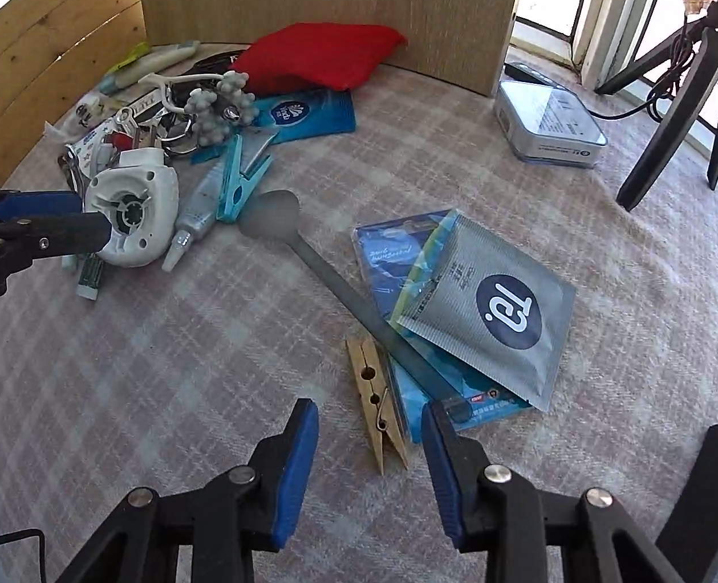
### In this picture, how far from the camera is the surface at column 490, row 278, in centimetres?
about 15.4 cm

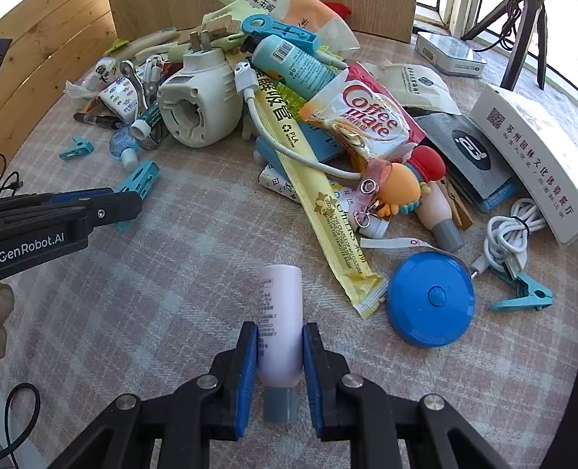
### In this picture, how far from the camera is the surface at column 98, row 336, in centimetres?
about 13.6 cm

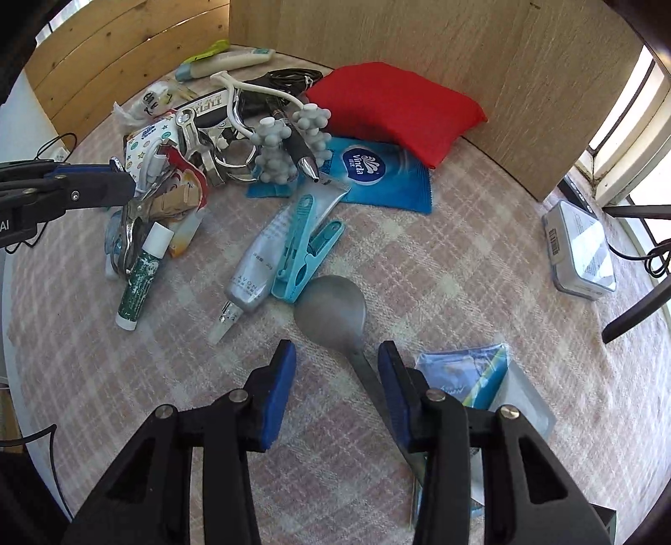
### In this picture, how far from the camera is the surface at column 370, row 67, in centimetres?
about 16.5 cm

